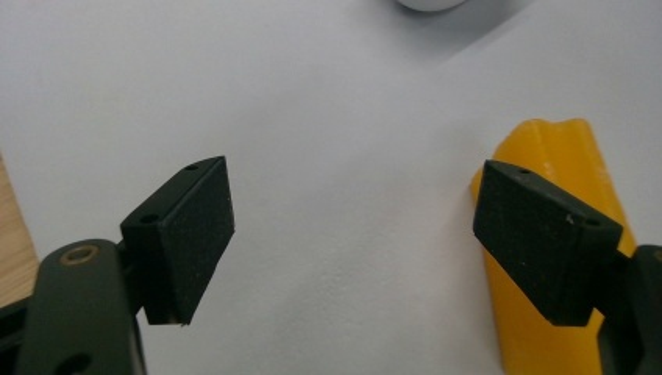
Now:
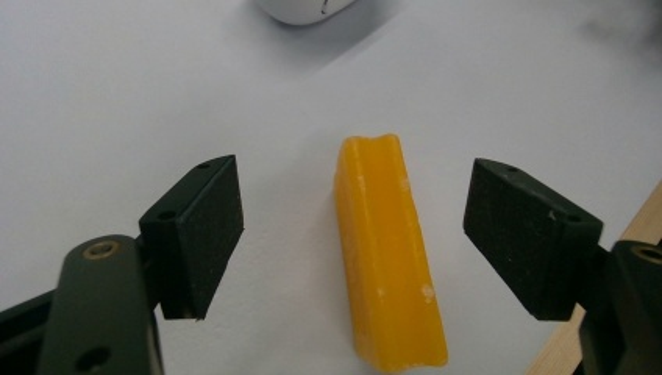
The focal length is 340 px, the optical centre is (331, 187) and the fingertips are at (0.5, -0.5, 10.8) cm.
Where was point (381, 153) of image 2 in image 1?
[569, 140]
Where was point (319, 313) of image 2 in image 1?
[458, 320]
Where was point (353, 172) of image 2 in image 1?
[536, 158]
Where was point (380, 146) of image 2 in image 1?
[566, 131]
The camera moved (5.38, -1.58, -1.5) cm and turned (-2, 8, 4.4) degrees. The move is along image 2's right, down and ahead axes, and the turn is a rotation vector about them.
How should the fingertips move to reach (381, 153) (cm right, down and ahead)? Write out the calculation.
Same point in image 1: (569, 140)
Lens distortion: small
Without the rotation = (569, 140) rotated by (2, -8, -4.4) degrees = (501, 117)
Parallax in x = 501 - 381 = 120 px
Pixels from centre = 501 - 331 = 170 px
Depth = (focal length * move right - pixels from centre * move ahead) / parallax = (340 * 5.38 - 170 * (-1.5)) / 120 = (1829.2 - (-255)) / 120 = 2084.2 / 120 = 17.4 cm
Right of the camera = (x - centre x) * depth / focal length = (381 - 331) * 17.4 / 340 = 2.6 cm
Down from the camera = (y - centre y) * depth / focal length = (153 - 187) * 17.4 / 340 = -1.7 cm
Offset = (right, down, depth) - fingertips = (2.6, -1.7, 17.4) - (0.5, -0.5, 10.8) = (2.1, -1.2, 6.6) cm
Would closing now pinch that exact spot? no
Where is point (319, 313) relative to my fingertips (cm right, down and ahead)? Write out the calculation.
Same point in image 1: (458, 320)
Lens distortion: small
Without the rotation = (458, 320) rotated by (2, -8, -4.4) degrees = (414, 293)
Parallax in x = 414 - 319 = 95 px
Pixels from centre = 414 - 331 = 83 px
Depth = (focal length * move right - pixels from centre * move ahead) / parallax = (340 * 5.38 - 83 * (-1.5)) / 95 = (1829.2 - (-124.5)) / 95 = 1953.7 / 95 = 20.6 cm
Right of the camera = (x - centre x) * depth / focal length = (319 - 331) * 20.6 / 340 = -0.7 cm
Down from the camera = (y - centre y) * depth / focal length = (313 - 187) * 20.6 / 340 = 7.6 cm
Offset = (right, down, depth) - fingertips = (-0.7, 7.6, 20.6) - (0.5, -0.5, 10.8) = (-1.2, 8.1, 9.8) cm
Would closing now pinch that exact spot? no
